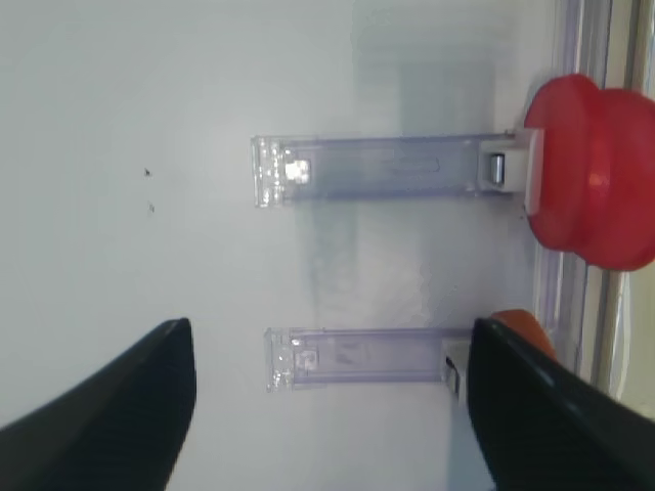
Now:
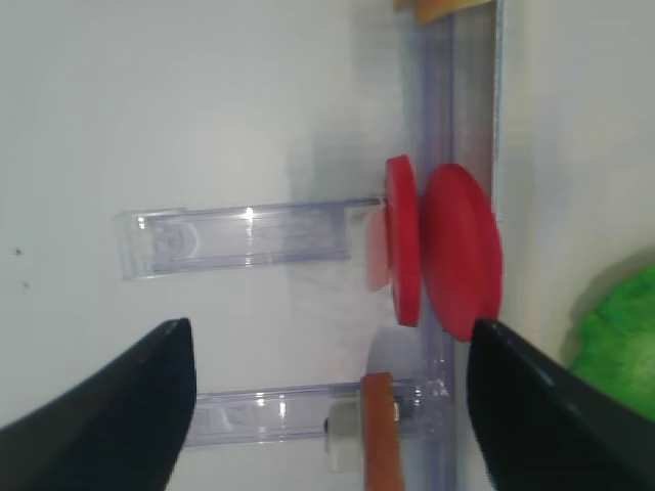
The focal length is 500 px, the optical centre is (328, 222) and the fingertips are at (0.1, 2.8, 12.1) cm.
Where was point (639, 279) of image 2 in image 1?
out of view
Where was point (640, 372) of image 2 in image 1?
out of view
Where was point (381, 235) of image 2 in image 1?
[540, 161]
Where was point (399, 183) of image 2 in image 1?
[585, 101]
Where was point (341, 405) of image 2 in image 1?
[455, 347]
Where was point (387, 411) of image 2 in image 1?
[543, 339]
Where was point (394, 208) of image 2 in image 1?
[574, 128]
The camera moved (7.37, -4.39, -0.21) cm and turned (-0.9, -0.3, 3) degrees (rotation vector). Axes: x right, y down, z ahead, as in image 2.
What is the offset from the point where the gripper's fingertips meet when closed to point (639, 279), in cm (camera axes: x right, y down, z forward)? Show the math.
Same point in image 1: out of view, so can't triangulate
Depth ≈ 26.0 cm
Right of the camera ≈ 15.9 cm
Down from the camera ≈ 2.9 cm
Offset = (right, down, depth) - fingertips = (15.9, 2.9, 26.0) - (0.1, 2.8, 12.1) = (15.8, 0.1, 13.9) cm
Between the fingers? no
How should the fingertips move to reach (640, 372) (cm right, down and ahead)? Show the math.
Same point in image 1: out of view, so can't triangulate
Depth ≈ 27.4 cm
Right of the camera ≈ 16.9 cm
Down from the camera ≈ 8.1 cm
Offset = (right, down, depth) - fingertips = (16.9, 8.1, 27.4) - (0.1, 2.8, 12.1) = (16.8, 5.3, 15.3) cm
Between the fingers? no
